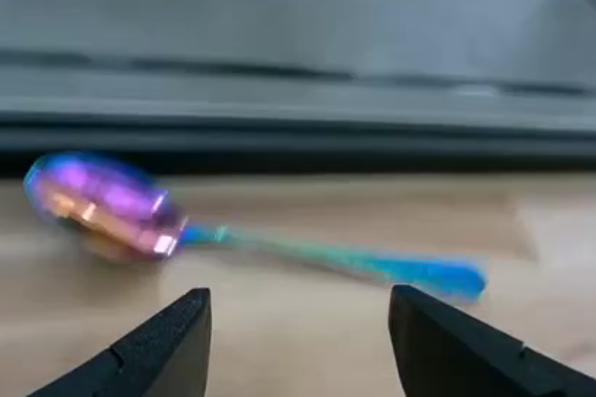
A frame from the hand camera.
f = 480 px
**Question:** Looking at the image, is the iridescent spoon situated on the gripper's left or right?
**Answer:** left

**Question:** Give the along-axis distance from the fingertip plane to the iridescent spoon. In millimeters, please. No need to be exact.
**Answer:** about 48 millimetres

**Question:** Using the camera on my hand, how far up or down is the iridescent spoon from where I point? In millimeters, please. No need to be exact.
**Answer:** 13 millimetres up

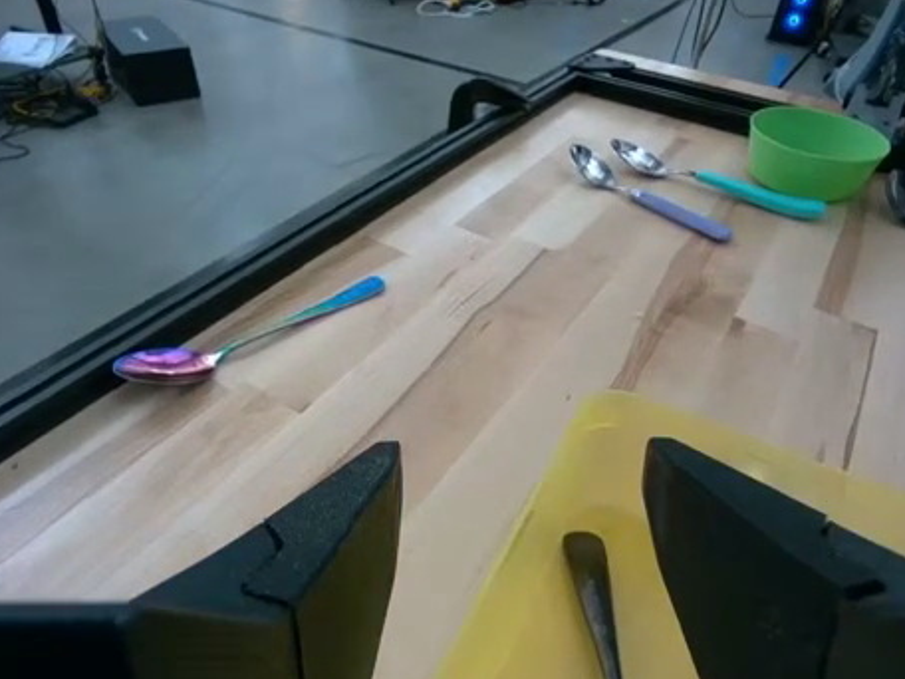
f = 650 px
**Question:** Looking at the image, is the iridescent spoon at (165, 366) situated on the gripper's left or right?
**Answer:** left

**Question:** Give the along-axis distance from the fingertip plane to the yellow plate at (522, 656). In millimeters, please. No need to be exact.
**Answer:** about 106 millimetres

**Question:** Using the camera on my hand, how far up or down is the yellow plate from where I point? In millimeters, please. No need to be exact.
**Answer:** 148 millimetres down

